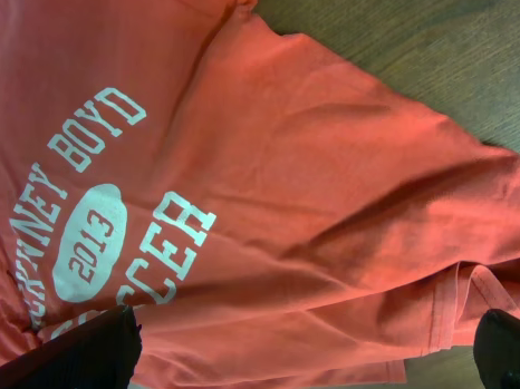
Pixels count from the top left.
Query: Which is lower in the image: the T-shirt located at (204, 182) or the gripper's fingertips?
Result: In the image, the gripper's fingertips appear lower than the T-shirt located at (204, 182).
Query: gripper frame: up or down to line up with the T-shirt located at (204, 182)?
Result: Move down.
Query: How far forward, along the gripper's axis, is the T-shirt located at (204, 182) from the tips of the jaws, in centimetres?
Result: 20.5 centimetres from the fingertips.
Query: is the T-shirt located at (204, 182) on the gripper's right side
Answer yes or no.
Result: no
